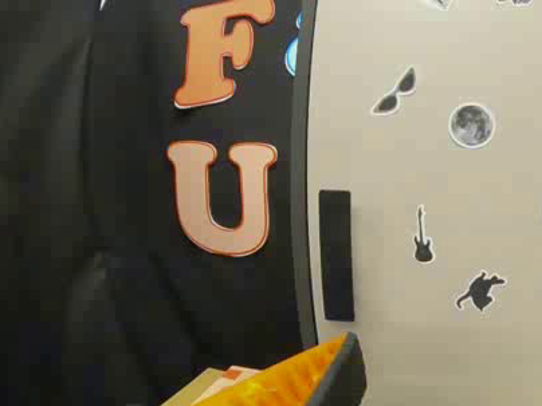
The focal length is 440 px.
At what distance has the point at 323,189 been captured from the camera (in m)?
0.425

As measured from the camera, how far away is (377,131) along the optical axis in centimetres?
40.2

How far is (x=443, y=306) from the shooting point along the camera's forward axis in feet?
1.330

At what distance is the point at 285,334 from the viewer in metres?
1.018

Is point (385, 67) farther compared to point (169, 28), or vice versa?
point (169, 28)

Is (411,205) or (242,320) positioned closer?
(411,205)

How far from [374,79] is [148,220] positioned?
85.0 centimetres

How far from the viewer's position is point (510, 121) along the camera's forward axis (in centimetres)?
36.0

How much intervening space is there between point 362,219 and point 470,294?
13.7cm

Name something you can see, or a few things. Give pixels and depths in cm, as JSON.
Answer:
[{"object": "dark vertical handle", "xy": [336, 255], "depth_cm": 40.6}, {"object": "round moon-like disc", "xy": [471, 123], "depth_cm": 37.3}, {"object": "guitar", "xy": [420, 239], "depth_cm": 40.3}, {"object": "shoe cabinet", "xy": [479, 194], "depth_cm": 37.9}]

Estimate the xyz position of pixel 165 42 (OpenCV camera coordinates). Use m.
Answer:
(-0.308, -0.447, 1.063)

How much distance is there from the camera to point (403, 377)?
433mm

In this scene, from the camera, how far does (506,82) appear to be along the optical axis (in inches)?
14.02

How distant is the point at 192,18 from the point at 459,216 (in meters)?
0.931

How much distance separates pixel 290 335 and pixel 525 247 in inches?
29.19

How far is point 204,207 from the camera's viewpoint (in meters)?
1.045

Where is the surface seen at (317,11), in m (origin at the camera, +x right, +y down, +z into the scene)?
(0.033, -0.220, 0.410)
